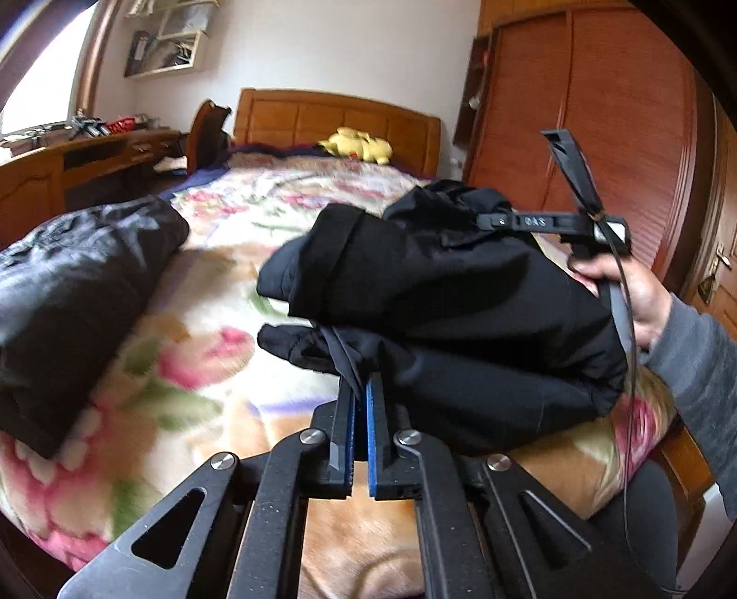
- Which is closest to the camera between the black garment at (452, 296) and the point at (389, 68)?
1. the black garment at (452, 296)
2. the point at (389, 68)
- 1
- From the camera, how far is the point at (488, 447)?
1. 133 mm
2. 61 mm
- 1
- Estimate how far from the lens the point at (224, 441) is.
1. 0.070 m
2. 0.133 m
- 2
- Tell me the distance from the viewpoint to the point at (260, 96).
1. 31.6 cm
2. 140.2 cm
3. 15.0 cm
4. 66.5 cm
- 2
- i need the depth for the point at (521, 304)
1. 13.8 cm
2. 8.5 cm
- 1
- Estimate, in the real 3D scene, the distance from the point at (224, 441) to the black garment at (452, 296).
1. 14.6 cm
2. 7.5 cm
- 1
